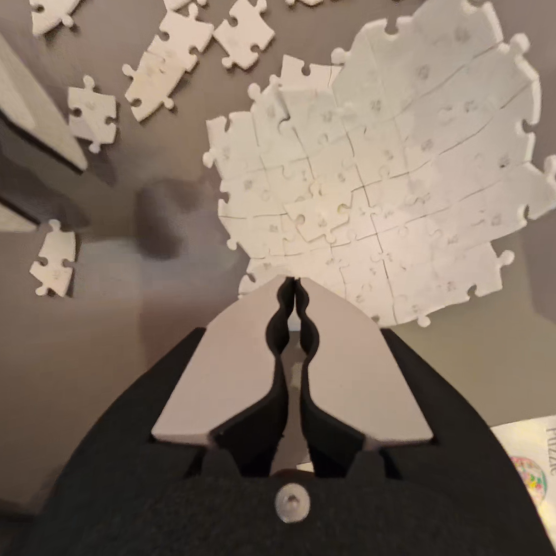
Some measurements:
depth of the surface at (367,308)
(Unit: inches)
Around 5.8 inches.
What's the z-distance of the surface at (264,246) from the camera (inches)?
The depth is 6.0 inches.
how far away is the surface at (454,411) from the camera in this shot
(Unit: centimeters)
Roughly 6.4 centimeters from the viewpoint.
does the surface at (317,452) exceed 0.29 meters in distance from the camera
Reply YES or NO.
NO
